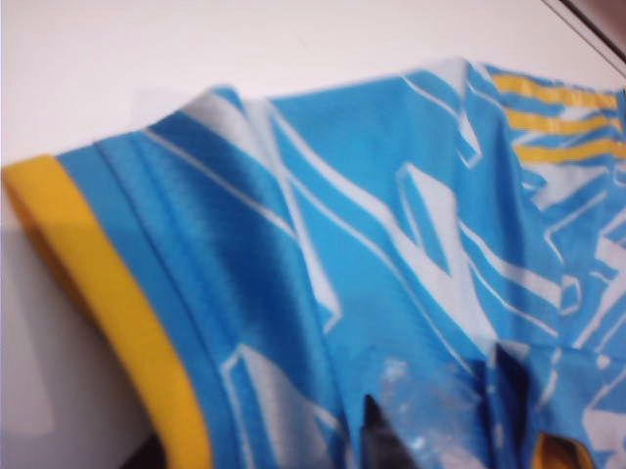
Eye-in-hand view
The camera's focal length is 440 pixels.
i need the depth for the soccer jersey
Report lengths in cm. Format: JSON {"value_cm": 16.4}
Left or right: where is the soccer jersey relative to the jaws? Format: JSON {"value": "right"}
